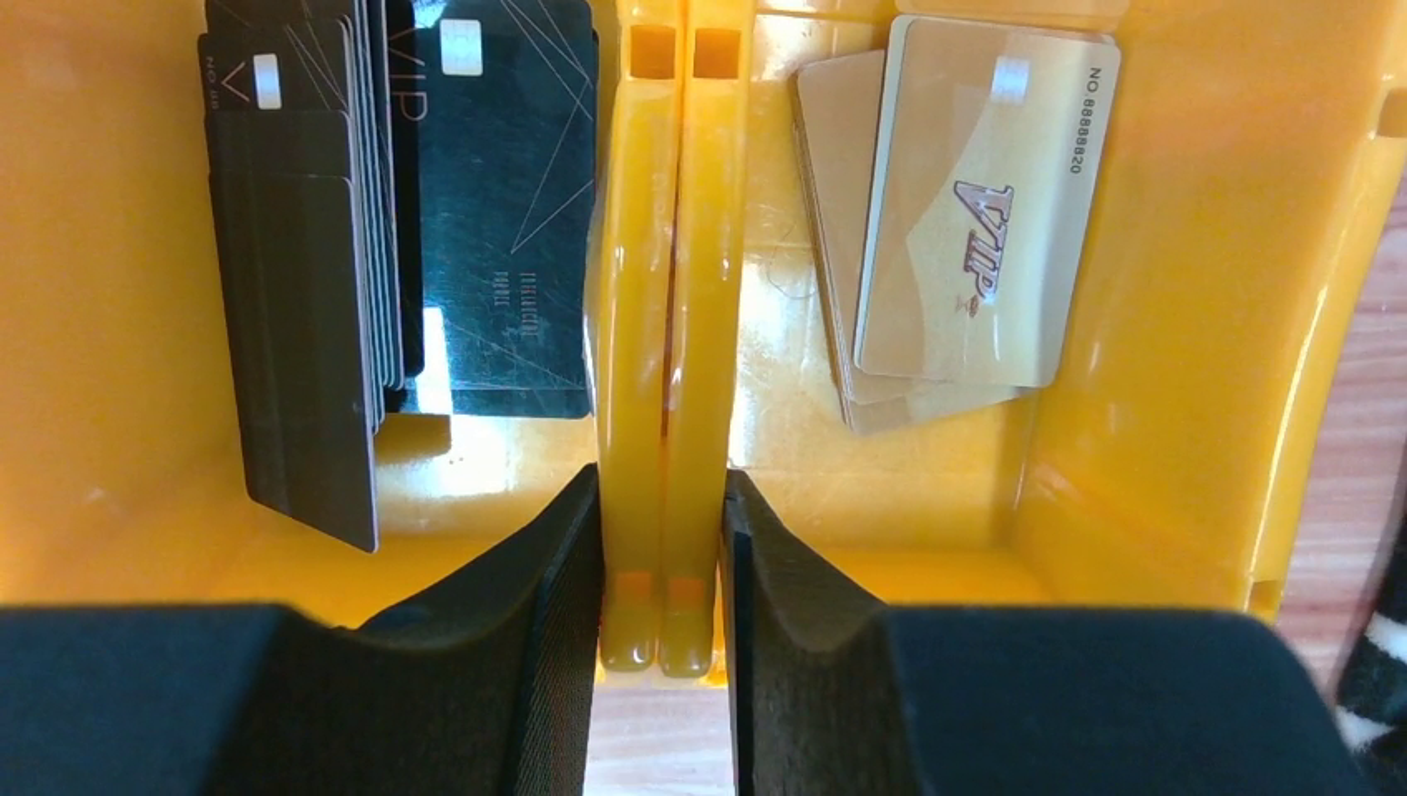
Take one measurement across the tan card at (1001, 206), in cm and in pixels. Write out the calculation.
True size ≈ 6.2 cm
Edge pixels: (872, 191), (1088, 216)
Size in pixels = √((1088 − 872)² + (216 − 191)²) = 217 px
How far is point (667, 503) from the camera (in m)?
0.124
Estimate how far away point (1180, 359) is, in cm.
16.5
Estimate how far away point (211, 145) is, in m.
0.177
